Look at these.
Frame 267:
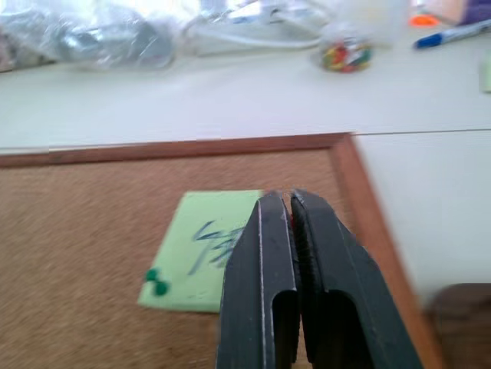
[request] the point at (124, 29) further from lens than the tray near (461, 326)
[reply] Yep.
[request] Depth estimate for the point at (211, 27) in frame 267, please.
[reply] 39.1cm.
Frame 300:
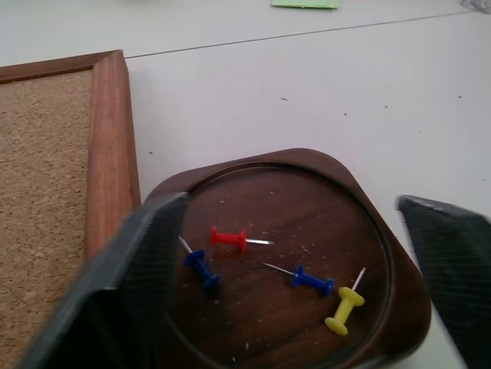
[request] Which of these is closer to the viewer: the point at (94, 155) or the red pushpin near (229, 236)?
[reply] The red pushpin near (229, 236).
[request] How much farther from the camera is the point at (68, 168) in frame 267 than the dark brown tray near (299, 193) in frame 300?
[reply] 9.3cm.
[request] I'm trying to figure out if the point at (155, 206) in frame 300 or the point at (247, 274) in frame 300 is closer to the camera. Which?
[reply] The point at (155, 206) in frame 300.
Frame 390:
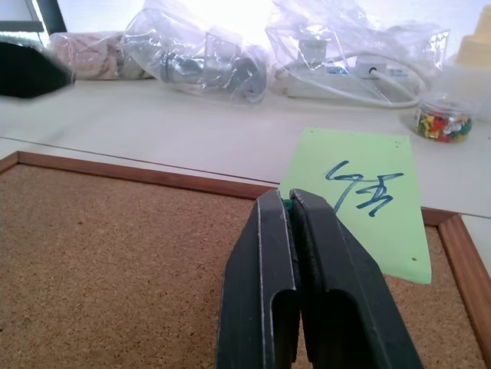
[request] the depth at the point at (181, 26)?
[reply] 48.9cm.
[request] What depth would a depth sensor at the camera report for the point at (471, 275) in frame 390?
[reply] 17.2cm.
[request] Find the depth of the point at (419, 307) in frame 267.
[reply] 12.3cm.
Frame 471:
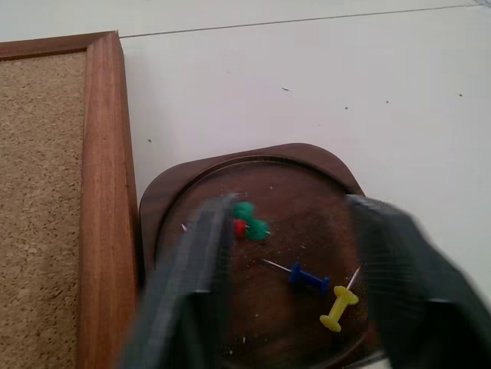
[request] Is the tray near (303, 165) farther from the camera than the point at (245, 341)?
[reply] Yep.
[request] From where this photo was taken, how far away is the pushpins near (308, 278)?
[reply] 11.2cm.
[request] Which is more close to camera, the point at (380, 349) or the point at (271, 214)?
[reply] The point at (380, 349).
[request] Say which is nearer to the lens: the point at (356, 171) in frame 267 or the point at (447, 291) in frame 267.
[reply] The point at (447, 291) in frame 267.
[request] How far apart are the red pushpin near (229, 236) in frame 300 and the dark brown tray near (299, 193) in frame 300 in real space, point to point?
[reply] 3.9cm.
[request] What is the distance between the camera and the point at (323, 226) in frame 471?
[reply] 12.6cm.
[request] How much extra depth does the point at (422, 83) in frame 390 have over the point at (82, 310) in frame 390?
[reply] 22.5cm.
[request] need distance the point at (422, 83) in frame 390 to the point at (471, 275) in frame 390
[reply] 29.4cm.
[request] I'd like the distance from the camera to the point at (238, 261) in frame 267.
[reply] 6.8cm.
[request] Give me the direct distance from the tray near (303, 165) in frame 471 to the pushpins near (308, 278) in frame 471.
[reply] 5.4cm.
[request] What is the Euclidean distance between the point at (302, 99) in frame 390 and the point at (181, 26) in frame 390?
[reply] 23.7cm.
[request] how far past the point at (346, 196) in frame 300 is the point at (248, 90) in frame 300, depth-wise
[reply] 6.5cm.
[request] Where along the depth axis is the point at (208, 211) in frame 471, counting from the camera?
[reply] 9.0cm.
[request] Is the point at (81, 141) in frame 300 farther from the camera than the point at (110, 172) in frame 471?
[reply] Yep.
